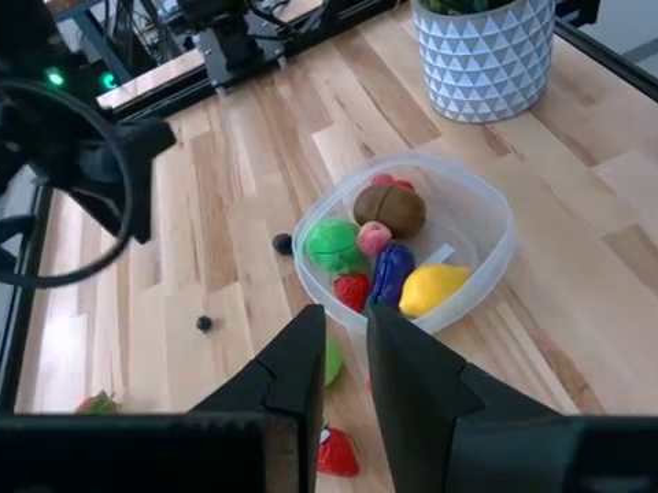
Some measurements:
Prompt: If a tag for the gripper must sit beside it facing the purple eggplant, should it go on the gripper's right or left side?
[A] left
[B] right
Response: [B] right

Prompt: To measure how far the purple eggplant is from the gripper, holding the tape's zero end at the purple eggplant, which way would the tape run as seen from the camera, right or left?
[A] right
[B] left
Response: [B] left

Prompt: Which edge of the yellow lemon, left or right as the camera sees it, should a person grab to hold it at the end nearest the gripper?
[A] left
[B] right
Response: [A] left

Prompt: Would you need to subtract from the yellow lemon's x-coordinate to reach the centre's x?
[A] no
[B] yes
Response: [B] yes

